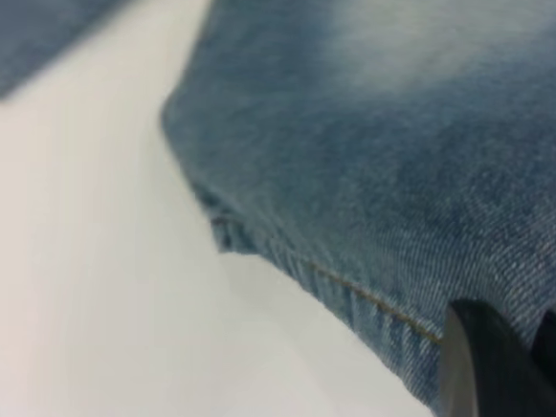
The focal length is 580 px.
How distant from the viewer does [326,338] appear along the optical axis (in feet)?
0.95

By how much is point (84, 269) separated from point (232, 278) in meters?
0.09

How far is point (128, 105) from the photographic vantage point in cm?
30.6

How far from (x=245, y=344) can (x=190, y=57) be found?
0.15 m

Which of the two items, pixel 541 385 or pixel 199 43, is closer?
pixel 541 385

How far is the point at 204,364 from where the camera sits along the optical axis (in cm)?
31.0

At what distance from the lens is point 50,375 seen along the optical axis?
1.115ft

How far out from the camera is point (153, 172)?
306 mm

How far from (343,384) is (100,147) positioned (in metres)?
0.18

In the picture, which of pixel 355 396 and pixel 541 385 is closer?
pixel 541 385

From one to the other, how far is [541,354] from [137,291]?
24.7cm

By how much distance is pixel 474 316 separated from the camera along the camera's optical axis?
0.371ft

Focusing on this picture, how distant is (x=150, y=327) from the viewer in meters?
0.32

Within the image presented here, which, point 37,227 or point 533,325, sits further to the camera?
point 37,227

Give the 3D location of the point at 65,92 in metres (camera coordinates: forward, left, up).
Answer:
(0.318, 0.114, 0.063)

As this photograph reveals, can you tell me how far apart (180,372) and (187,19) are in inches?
7.22

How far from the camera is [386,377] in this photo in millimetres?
284

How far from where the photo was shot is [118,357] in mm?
325

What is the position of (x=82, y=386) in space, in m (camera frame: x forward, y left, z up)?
(0.334, 0.111, -0.101)

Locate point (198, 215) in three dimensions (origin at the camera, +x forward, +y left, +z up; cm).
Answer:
(30.1, 4.1, -0.4)

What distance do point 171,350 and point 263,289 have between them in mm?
64
